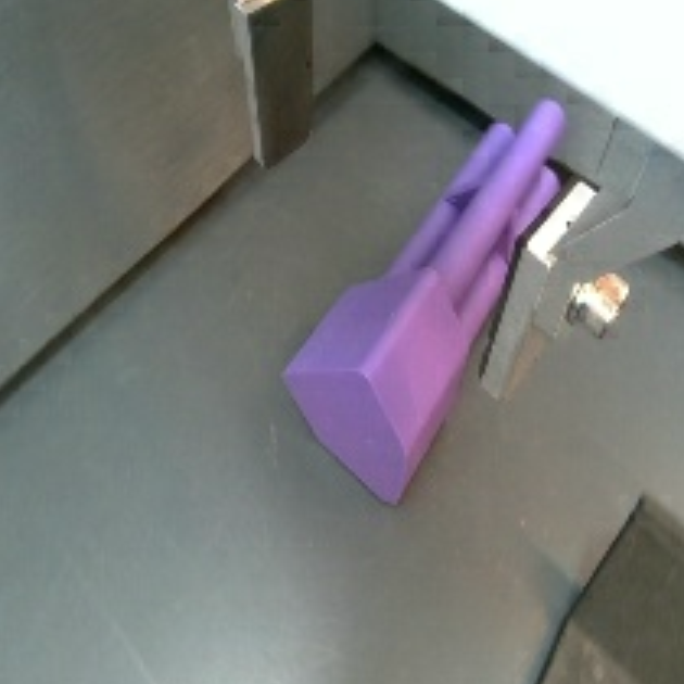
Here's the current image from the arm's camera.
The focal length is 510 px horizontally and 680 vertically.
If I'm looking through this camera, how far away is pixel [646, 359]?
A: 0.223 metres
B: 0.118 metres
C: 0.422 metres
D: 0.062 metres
A
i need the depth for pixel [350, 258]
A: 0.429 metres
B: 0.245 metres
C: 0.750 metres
B
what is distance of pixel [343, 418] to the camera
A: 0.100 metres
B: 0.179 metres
B
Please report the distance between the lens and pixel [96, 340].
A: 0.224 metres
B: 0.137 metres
A
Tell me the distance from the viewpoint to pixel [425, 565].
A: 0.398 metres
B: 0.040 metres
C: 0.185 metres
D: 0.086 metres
C
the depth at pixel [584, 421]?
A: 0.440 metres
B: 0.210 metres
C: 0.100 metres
B
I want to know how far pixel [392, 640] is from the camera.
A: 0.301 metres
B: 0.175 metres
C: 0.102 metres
B
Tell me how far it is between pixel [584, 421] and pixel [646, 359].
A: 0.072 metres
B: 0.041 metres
B
